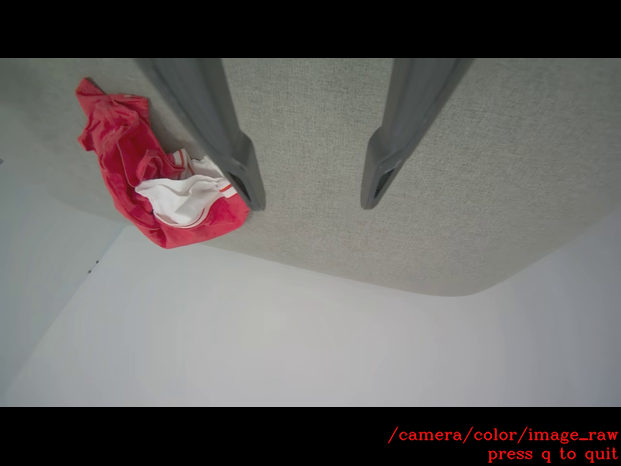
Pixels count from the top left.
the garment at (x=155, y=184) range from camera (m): 0.25
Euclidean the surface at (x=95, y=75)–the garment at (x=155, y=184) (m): 0.13
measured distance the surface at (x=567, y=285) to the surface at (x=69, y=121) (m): 1.14
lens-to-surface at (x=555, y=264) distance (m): 0.70
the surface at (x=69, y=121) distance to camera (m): 0.30
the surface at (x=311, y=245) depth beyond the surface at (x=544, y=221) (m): 0.15
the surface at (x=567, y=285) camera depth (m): 0.64
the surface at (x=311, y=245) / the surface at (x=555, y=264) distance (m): 0.81
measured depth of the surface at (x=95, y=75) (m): 0.24
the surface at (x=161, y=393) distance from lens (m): 0.55
